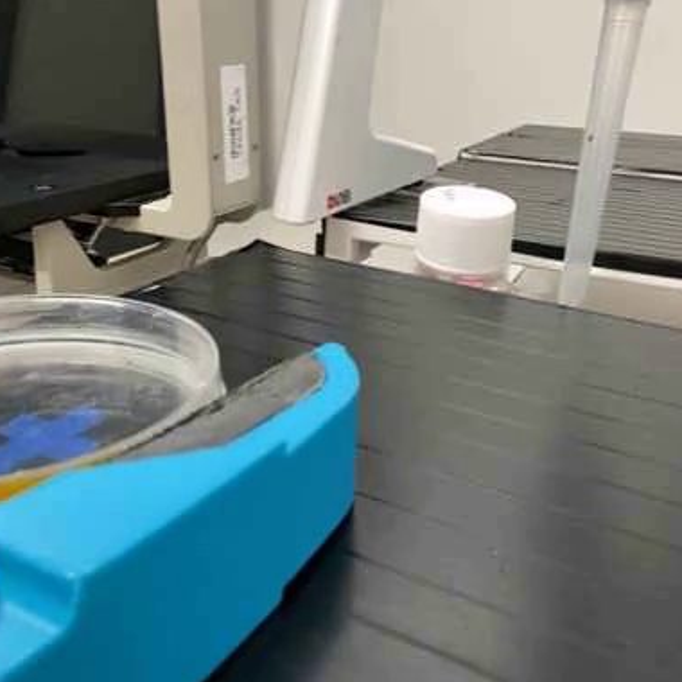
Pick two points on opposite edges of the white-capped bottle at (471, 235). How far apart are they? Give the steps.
Real size ≈ 3.6 cm
Edge pixels: (416, 230), (513, 240)
Size in the image = √((513 - 416)² + (240 - 230)²) = 98 px
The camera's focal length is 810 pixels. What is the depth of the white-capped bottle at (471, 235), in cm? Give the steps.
Depth = focal length × real size / size in the image = 810 × 3.6 / 98 = 29.8 cm
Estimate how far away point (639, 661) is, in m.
0.132
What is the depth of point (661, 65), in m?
0.927
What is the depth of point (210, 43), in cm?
30.6
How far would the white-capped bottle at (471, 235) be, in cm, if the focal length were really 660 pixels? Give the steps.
Depth = focal length × real size / size in the image = 660 × 3.6 / 98 = 24.2 cm
